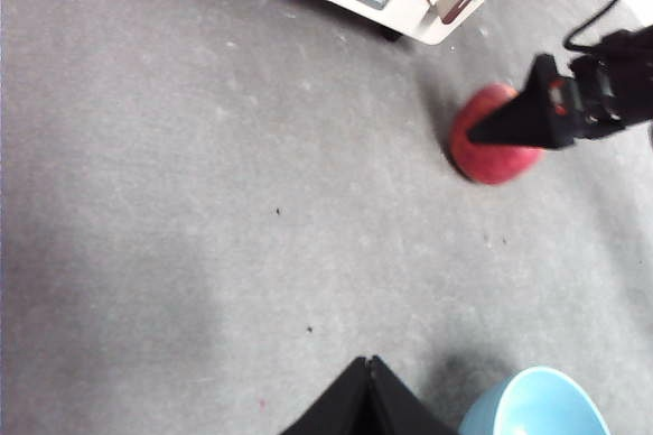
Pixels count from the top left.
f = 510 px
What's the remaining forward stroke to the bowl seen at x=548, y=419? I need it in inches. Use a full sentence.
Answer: Only counting the approach direction, the bowl seen at x=548, y=419 is forward of the fingertip plane by 7.3 in.
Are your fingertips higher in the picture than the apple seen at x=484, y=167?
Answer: No.
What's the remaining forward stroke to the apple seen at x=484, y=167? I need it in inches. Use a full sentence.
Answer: Only counting the approach direction, the apple seen at x=484, y=167 is forward of the fingertip plane by 12.1 in.
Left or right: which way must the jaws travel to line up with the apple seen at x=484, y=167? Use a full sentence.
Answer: With respect to the fingers, the apple seen at x=484, y=167 is located on the right.
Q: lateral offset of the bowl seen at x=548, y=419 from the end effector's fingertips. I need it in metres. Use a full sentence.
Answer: Taken left-right from the claw, the bowl seen at x=548, y=419 is located 0.123 m right.
